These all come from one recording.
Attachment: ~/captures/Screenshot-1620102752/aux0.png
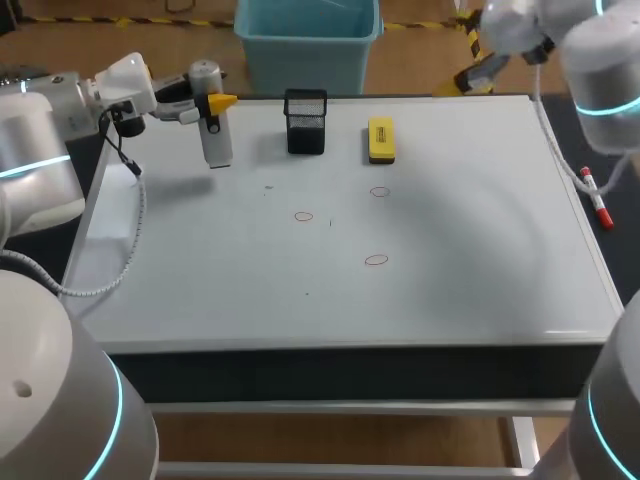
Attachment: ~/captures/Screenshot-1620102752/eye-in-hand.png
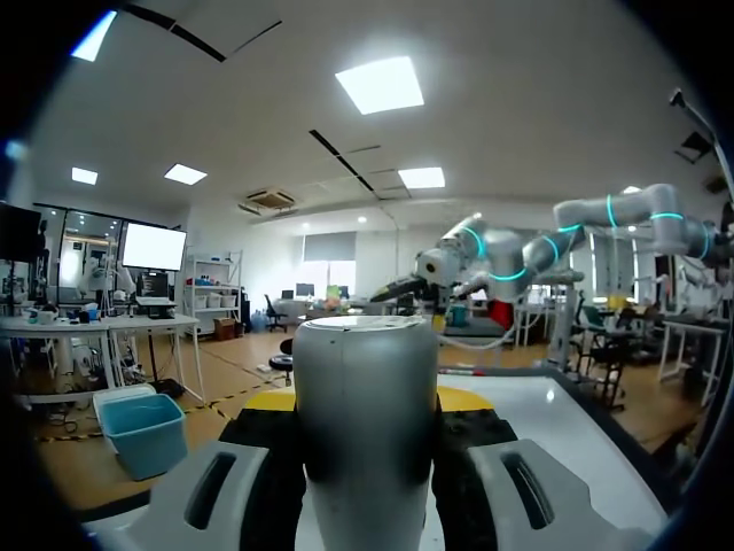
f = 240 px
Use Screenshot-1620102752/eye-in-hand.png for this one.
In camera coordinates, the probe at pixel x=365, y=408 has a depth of 0.07 meters.
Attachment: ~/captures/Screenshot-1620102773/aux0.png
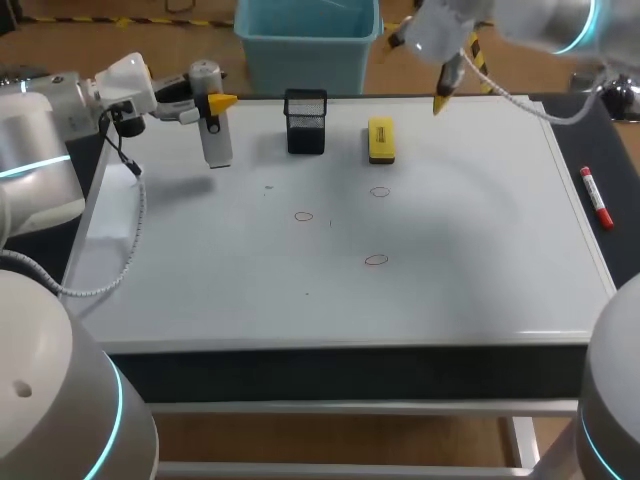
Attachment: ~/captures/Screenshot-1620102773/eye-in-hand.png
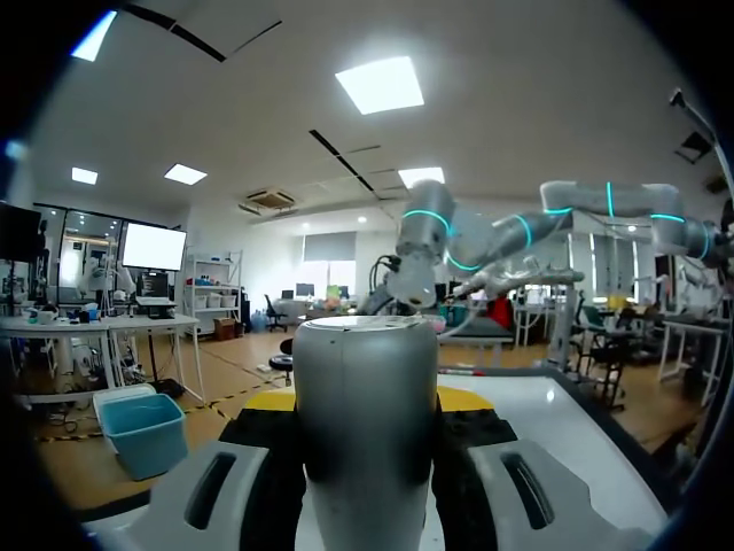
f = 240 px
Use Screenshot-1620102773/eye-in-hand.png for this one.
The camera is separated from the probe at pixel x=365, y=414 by 0.07 meters.
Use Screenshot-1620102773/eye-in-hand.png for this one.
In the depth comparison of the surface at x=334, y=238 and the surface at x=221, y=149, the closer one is the surface at x=221, y=149.
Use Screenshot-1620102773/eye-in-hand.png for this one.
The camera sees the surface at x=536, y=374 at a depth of 0.61 meters.
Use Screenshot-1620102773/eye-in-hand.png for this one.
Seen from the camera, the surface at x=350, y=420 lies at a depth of 0.07 meters.
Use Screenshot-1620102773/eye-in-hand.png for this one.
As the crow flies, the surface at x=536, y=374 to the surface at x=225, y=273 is 5.29 meters.
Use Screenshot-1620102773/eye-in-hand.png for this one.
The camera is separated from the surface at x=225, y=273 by 4.43 meters.
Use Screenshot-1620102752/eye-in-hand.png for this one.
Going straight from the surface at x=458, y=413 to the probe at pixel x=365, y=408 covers 0.03 meters.
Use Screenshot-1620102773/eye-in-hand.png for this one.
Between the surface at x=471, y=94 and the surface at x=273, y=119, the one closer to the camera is the surface at x=471, y=94.
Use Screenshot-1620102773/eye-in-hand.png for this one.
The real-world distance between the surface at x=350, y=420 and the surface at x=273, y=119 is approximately 2.60 meters.
